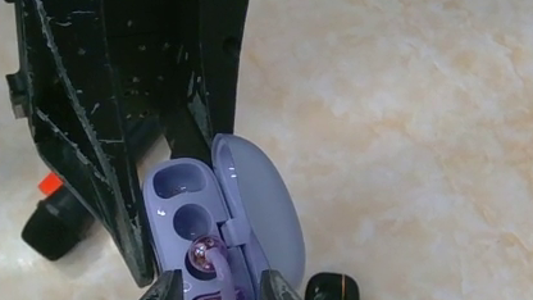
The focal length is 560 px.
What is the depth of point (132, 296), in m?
0.477
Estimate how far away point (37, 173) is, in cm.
52.6
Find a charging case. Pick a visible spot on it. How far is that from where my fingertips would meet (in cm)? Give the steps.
Where the fingertips would meet: pixel (222, 281), depth ≈ 14.9 cm
Charging case: pixel (231, 204), depth ≈ 18.8 cm
Ahead = object depth − fingertip depth = 18.8 − 14.9 = 3.9 cm
Right of the fingertips ≈ 0.2 cm
Down from the fingertips ≈ -2.1 cm
Straight-line distance = √(ahead² + right² + down²) = √(3.9² + 0.2² + (-2.1)²) = 4.4 cm
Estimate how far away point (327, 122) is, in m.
0.536
